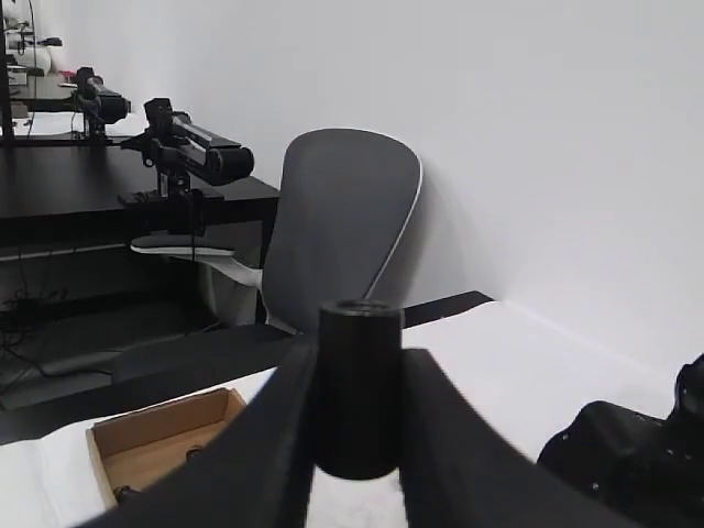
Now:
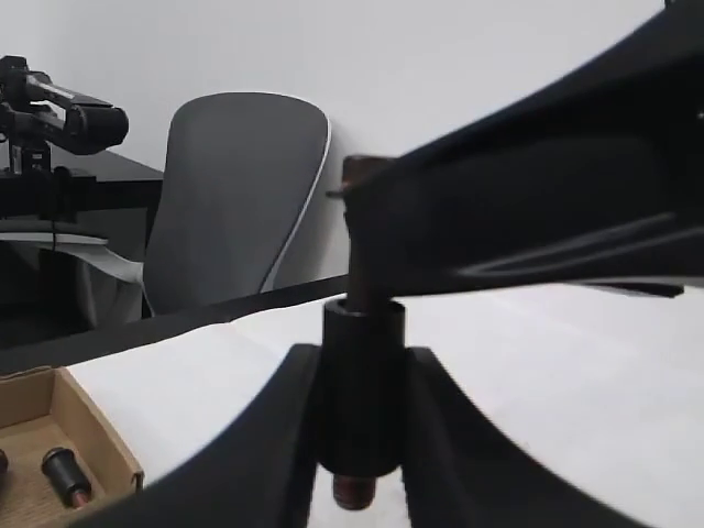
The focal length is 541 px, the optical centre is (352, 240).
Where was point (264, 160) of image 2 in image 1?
[365, 192]
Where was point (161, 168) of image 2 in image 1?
[276, 186]
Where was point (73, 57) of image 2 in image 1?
[201, 85]
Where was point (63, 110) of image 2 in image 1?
[202, 149]
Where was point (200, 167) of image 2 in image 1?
[310, 193]
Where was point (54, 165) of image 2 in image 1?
[191, 188]
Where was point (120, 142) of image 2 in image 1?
[247, 175]
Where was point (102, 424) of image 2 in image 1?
hidden
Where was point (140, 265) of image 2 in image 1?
[259, 273]
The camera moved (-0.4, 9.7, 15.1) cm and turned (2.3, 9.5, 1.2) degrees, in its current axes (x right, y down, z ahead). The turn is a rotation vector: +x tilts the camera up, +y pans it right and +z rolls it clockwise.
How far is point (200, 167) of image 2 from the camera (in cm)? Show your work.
In image 1: (310, 193)
Lens distortion: small
With the camera's turn undone = (310, 193) rotated by (-2.3, -9.5, -1.2) degrees = (217, 216)
Shift in y = 216 − 167 = 49 px
Pixels from centre = 216 − 240 = -24 px
Depth = (focal length × move down − pixels from centre × move ahead) / shift = (541 × 9.7 − (-24) × 15.1) / 49 = (5247.7 − (-362.4)) / 49 = 5610.1 / 49 = 114.5 cm
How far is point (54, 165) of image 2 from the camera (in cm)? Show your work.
In image 1: (191, 188)
Lens distortion: small
With the camera's turn undone = (191, 188) rotated by (-2.3, -9.5, -1.2) degrees = (87, 212)
Shift in y = 212 − 165 = 47 px
Pixels from centre = 212 − 240 = -28 px
Depth = (focal length × move down − pixels from centre × move ahead) / shift = (541 × 9.7 − (-28) × 15.1) / 47 = (5247.7 − (-422.8)) / 47 = 5670.5 / 47 = 120.6 cm
